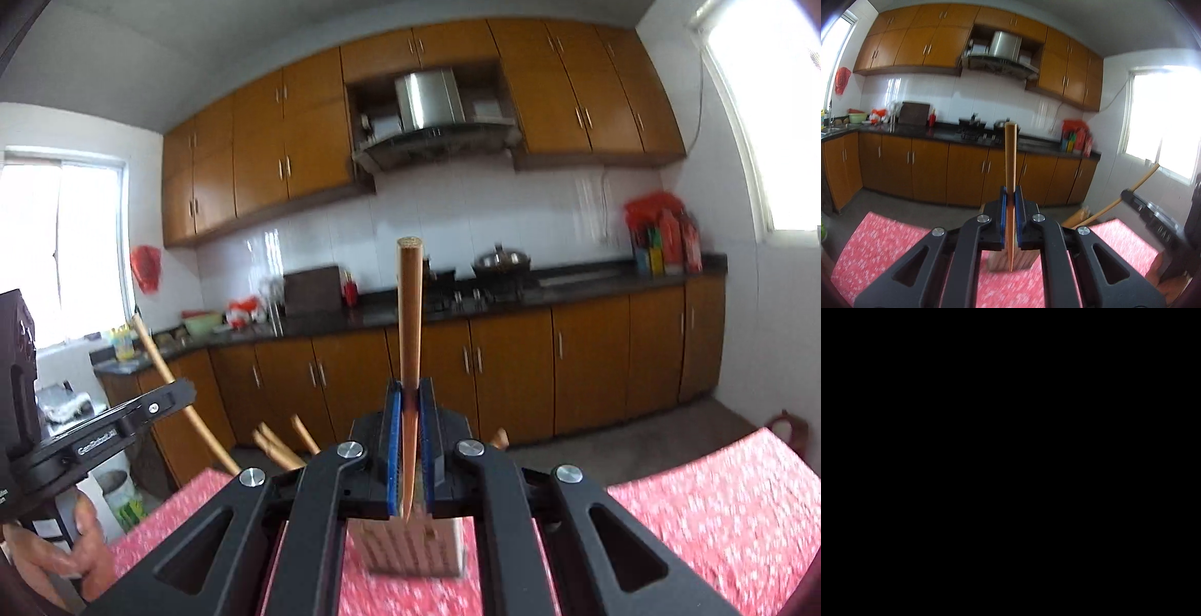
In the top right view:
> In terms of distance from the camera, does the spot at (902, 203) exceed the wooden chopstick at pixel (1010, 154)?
Yes.
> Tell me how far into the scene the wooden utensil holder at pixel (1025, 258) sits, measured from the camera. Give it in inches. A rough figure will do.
About 12 in.
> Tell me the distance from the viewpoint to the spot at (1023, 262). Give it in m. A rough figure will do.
About 0.31 m.
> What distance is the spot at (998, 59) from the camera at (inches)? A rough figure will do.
About 49 in.
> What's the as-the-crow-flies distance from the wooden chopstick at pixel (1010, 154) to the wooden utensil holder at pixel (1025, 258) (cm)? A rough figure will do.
About 34 cm.
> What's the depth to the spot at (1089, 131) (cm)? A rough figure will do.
About 206 cm.
